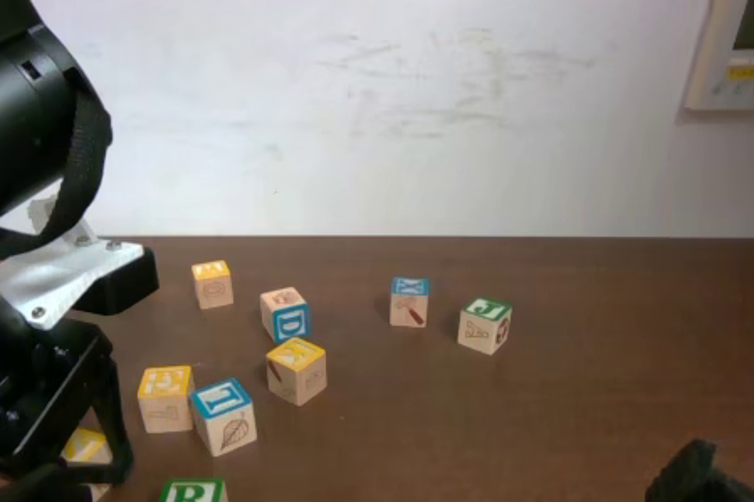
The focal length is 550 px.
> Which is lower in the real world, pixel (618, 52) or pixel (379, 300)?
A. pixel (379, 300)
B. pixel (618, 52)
A. pixel (379, 300)
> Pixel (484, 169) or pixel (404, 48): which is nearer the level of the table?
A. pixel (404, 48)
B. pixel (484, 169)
B. pixel (484, 169)
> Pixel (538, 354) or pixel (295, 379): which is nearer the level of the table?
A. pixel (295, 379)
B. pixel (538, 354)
B. pixel (538, 354)
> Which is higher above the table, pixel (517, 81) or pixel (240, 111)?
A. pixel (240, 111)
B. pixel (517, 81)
B. pixel (517, 81)
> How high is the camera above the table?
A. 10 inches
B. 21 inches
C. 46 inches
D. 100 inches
A. 10 inches
